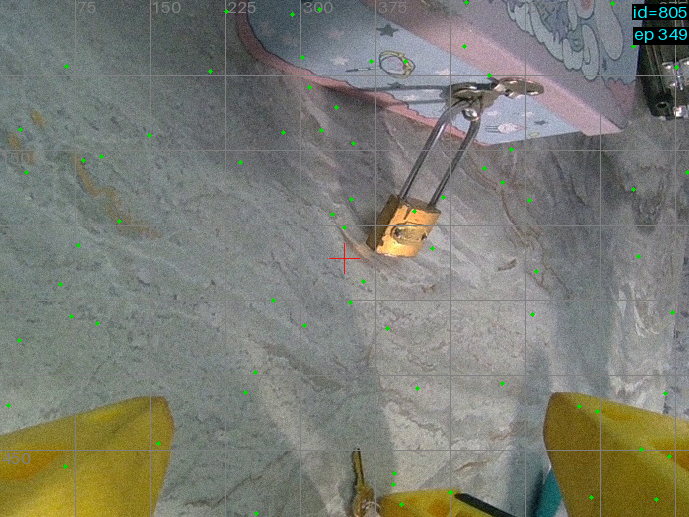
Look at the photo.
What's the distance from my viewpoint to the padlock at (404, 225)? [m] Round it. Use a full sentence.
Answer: The camera sees the padlock at (404, 225) at a depth of 0.19 metres.
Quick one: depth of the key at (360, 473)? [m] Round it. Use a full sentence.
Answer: In this image, the depth of the key at (360, 473) is roughly 0.20 metres.
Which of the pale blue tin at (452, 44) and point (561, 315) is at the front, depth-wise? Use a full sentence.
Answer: When the pale blue tin at (452, 44) and point (561, 315) are compared by distance to the camera, the closer is the pale blue tin at (452, 44).
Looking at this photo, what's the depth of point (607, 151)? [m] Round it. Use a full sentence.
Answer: In camera coordinates, point (607, 151) has a depth of 0.38 metres.
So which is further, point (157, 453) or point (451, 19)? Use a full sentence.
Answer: Of point (157, 453) and point (451, 19), the one with the larger depth is point (451, 19).
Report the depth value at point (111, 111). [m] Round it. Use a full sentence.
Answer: The range from the camera to point (111, 111) is 0.13 metres.
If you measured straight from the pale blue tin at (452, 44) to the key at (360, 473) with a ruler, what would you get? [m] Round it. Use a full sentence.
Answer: In the real scene, the pale blue tin at (452, 44) and the key at (360, 473) are separated by 0.19 metres, point to point.
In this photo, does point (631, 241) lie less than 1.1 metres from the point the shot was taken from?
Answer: Yes
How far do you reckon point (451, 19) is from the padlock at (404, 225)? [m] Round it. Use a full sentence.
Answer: Taking depth into account, point (451, 19) and the padlock at (404, 225) are 0.09 metres apart.
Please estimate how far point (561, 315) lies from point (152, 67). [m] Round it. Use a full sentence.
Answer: A straight line from point (561, 315) to point (152, 67) would be 0.33 metres long.
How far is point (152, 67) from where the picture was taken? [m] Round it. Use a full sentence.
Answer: The depth of point (152, 67) is 0.13 metres.
